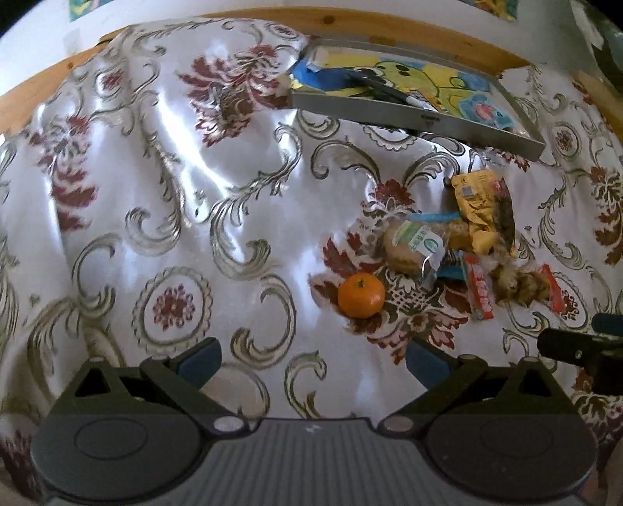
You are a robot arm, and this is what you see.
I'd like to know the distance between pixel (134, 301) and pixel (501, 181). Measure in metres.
Approx. 0.384 m
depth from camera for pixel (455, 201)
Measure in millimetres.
Approx. 293 mm
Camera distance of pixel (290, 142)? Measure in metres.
Approx. 0.274 m
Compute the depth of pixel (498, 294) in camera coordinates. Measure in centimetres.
Approx. 23.0 cm
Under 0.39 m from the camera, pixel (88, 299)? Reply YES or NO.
YES
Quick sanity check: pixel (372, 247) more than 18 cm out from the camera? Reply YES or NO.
YES
